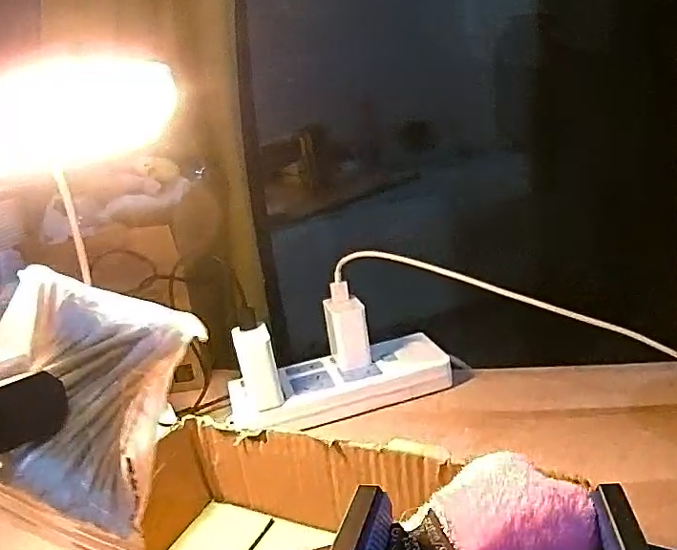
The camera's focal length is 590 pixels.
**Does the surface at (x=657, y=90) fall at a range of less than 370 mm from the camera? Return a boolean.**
false

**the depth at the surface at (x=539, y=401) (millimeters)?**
446 mm

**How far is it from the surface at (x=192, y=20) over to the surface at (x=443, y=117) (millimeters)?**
401 mm

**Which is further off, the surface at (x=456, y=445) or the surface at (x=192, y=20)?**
the surface at (x=192, y=20)

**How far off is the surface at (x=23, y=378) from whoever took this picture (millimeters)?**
152 mm

